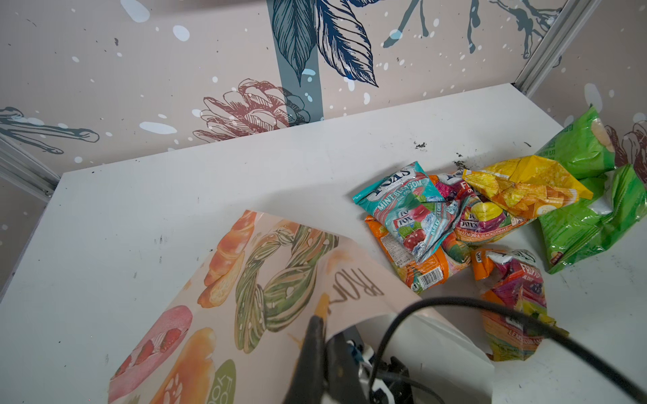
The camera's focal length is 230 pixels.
> To centre the fruit packet at 529,184 by extending the frame, which side should I extend, right or left?
right
> Which side should I shove the fruit packet at 529,184 from, left or right, so it slides out of the frame across the closer side edge?
left
